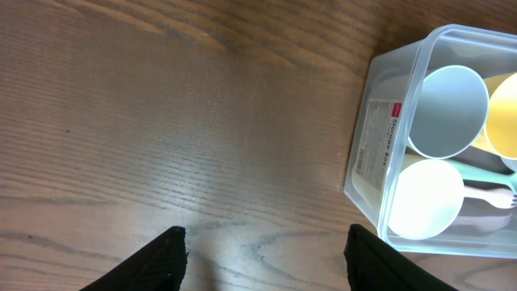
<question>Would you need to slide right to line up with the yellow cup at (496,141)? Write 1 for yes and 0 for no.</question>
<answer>1</answer>
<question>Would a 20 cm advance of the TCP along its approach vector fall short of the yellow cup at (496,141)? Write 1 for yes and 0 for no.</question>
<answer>0</answer>
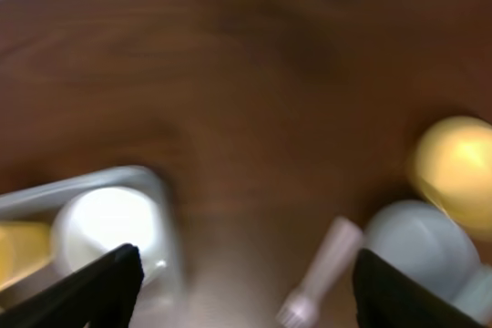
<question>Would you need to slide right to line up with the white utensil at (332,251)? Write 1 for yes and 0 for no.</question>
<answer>1</answer>
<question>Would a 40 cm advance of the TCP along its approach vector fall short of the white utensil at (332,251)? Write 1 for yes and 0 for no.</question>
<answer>0</answer>
